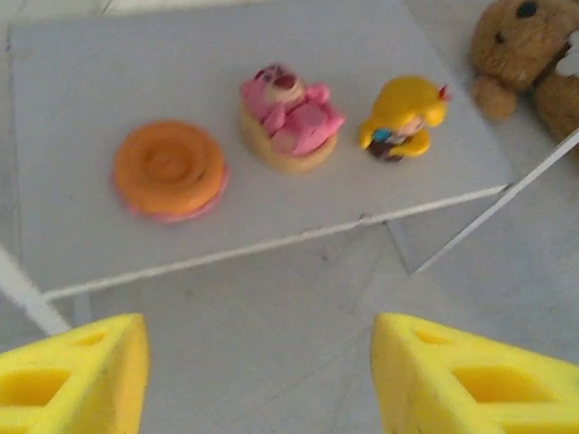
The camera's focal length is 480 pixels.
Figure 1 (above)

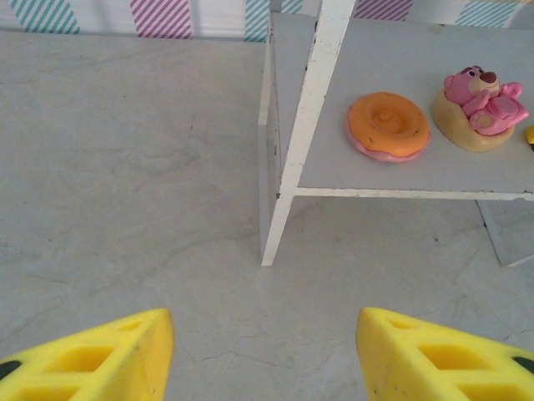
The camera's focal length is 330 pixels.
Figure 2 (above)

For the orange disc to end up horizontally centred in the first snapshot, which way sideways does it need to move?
right
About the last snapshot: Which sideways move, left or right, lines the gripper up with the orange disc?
right
